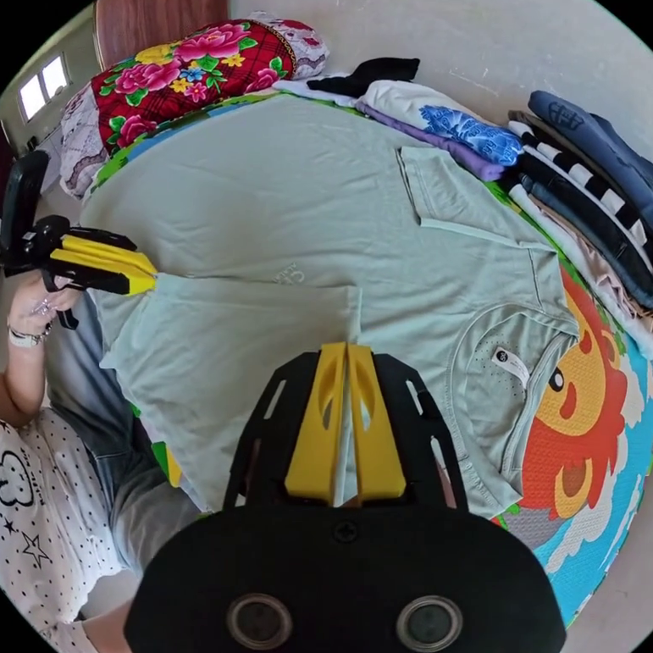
Q: Which object has the greater depth, the spot at (x=203, y=497) or the spot at (x=162, y=305)?
A: The spot at (x=162, y=305).
Q: Estimate depth: the spot at (x=152, y=239). Roughly is fine.
A: 33 cm.
Q: What is the depth value of the spot at (x=204, y=357)? Roughly is fine.
A: 25 cm.
Q: Seen from the camera, which is farther off, the spot at (x=509, y=200) or the spot at (x=485, y=456)?
A: The spot at (x=509, y=200).
